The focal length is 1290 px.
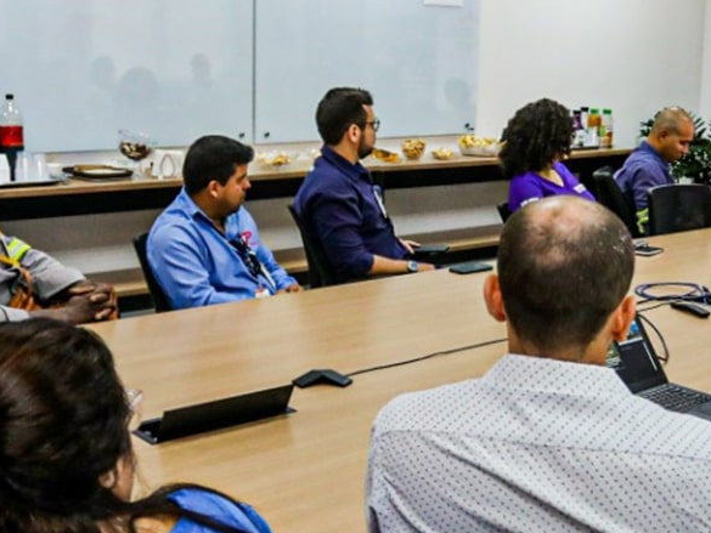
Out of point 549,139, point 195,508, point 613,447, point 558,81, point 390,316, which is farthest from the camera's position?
point 558,81

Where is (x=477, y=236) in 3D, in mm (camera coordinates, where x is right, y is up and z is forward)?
(704, 171, 7391)

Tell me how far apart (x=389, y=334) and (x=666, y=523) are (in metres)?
1.87

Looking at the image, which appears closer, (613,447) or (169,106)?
(613,447)

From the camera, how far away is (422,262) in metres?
5.36

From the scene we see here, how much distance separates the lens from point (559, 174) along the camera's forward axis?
5319 mm

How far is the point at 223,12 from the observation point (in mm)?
6238

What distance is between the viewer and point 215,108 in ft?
20.6

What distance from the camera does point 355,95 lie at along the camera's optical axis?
14.9 feet

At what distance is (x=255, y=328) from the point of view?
336 centimetres

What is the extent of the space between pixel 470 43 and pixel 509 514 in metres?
6.00

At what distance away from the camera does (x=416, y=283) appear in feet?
13.2

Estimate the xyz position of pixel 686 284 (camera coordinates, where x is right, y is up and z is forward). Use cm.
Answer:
(103, -6, 395)

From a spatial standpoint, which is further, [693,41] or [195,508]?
[693,41]

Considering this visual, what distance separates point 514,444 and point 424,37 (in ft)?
18.8

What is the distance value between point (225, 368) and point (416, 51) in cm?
435

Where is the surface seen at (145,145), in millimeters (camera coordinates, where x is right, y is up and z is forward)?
(-938, 544, 6027)

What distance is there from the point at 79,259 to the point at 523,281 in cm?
452

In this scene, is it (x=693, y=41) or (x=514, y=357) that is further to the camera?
(x=693, y=41)

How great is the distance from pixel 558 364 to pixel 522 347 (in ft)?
0.69

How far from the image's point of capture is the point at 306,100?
21.7 feet

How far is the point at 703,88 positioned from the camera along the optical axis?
8803mm

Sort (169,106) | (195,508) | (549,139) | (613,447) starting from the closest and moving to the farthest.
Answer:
(195,508)
(613,447)
(549,139)
(169,106)
